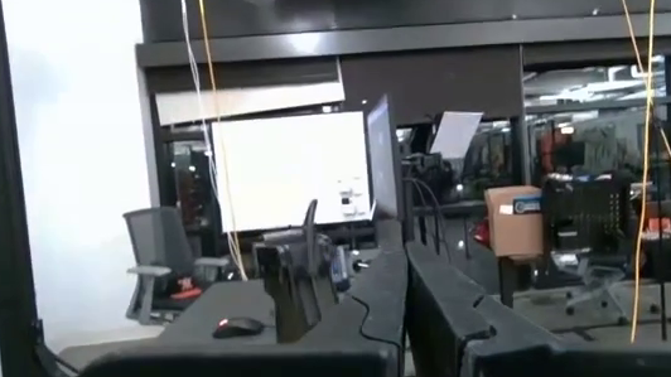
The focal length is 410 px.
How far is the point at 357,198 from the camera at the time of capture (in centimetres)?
320.0

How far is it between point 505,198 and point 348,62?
1828 mm

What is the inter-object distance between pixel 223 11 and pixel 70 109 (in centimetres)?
138.6

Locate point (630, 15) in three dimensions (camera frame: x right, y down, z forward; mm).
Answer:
(2530, -1488, 3270)

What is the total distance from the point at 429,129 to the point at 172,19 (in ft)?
7.63

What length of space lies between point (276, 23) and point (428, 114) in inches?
57.74

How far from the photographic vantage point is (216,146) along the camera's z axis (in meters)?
3.29

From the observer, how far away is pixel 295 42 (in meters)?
3.40

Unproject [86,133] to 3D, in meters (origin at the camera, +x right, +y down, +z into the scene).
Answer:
(-1.860, -0.417, 3.204)

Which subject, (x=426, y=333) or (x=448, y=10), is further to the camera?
(x=448, y=10)

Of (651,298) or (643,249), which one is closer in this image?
(643,249)

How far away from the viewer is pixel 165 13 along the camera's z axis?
137.16 inches

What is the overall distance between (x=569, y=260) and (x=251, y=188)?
227.6 centimetres

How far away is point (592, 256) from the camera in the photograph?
6.843ft

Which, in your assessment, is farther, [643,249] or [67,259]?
[67,259]

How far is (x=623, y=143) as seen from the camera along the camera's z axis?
334.5cm

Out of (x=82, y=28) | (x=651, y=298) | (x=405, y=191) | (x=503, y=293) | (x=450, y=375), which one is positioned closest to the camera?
(x=450, y=375)

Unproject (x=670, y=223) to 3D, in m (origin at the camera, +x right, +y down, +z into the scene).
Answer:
(2.001, 0.212, 2.255)

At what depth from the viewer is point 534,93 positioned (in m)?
3.39

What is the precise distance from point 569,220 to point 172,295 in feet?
8.13

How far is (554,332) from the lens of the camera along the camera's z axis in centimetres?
285.9

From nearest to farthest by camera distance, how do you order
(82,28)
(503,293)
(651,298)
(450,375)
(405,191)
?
(450,375) → (405,191) → (503,293) → (651,298) → (82,28)

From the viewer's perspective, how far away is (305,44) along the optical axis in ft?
11.15
